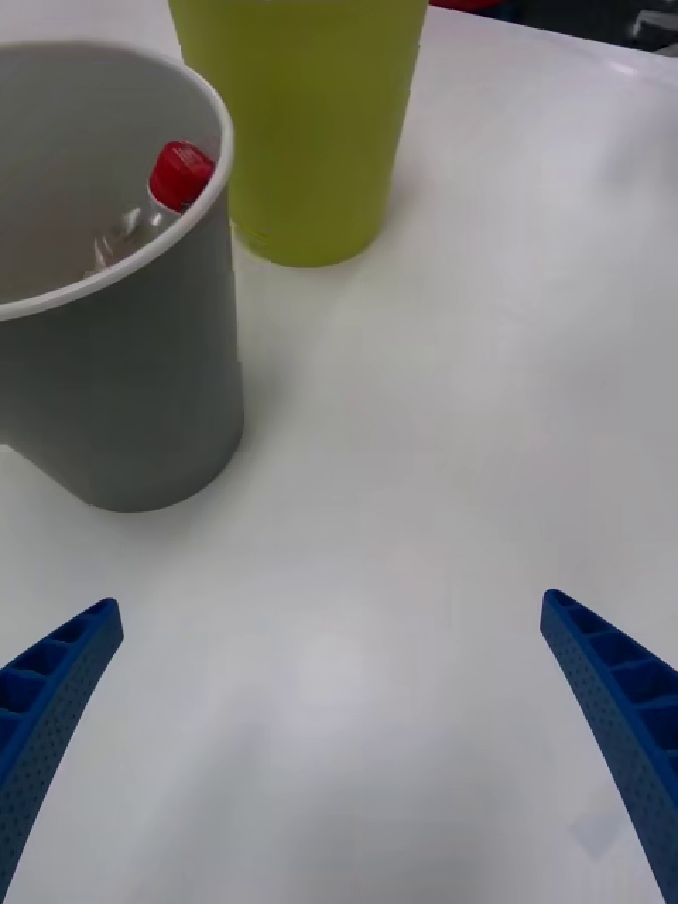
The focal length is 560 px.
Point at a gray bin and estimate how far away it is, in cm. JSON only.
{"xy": [129, 355], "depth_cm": 25.2}
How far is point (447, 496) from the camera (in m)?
0.41
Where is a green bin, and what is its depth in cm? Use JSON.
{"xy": [317, 129], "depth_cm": 40.8}
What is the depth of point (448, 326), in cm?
49.4
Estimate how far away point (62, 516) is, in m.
0.40
